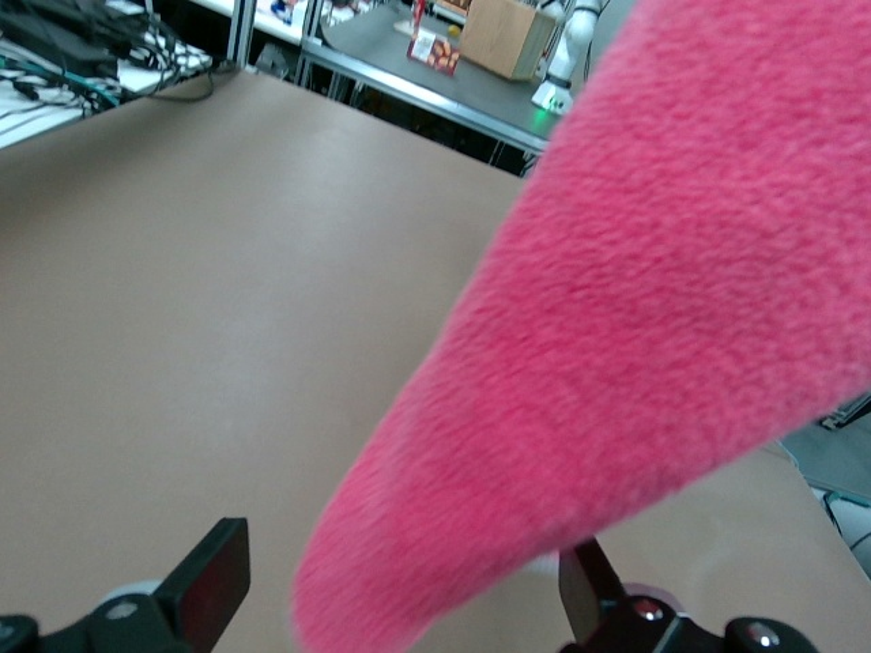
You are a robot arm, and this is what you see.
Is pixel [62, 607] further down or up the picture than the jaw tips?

down

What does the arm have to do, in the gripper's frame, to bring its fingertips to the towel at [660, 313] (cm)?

right 5.5, up 7.1, back 5.2

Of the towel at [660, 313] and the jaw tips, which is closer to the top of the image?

the towel at [660, 313]

